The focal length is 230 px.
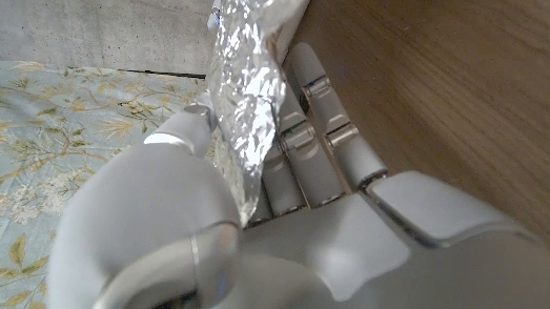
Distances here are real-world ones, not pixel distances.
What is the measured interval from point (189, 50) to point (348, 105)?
0.91 metres

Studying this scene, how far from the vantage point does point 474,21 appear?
20.8 cm

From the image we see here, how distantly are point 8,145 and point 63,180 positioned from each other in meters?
0.17

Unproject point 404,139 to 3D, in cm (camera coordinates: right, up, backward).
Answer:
(14.0, 1.5, -26.2)

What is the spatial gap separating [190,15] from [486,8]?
988 mm

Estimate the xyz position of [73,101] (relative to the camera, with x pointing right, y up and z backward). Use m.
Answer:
(-0.626, 0.151, -0.690)

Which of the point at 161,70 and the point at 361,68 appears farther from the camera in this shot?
the point at 161,70

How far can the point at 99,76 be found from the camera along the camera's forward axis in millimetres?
814

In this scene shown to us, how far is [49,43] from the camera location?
2.798ft

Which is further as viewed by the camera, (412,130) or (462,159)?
(412,130)

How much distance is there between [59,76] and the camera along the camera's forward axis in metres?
0.76

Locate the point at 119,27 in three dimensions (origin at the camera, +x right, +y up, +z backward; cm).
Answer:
(-61.6, 46.0, -88.8)

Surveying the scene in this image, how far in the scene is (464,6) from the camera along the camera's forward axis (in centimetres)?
21.5

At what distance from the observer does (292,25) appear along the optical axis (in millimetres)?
473

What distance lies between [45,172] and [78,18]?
2.147 ft

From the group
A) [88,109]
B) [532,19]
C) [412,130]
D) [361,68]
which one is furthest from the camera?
[88,109]

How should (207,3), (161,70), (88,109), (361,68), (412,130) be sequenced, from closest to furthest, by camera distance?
(412,130) < (361,68) < (88,109) < (207,3) < (161,70)

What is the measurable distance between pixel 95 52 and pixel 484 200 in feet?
4.04

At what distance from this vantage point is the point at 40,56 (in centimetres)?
87.1

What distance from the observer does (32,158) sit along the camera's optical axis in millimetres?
500

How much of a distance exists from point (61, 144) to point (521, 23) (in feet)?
2.63

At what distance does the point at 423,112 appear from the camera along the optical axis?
0.24 metres

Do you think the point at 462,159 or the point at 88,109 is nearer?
the point at 462,159
